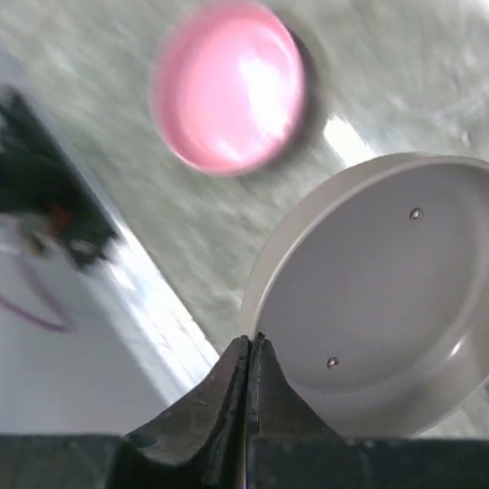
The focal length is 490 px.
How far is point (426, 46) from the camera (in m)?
0.28
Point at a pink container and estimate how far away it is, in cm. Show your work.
Position in the image: (227, 82)
Edge pixels: (170, 148), (287, 31)
Apparent span = √((287 - 170)² + (148 - 31)²) = 165 px
True span ≈ 11.1 cm
Depth = focal length · true span / apparent span = 490 · 11.1 / 165 = 33.0 cm
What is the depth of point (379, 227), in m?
0.15
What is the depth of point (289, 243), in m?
0.14
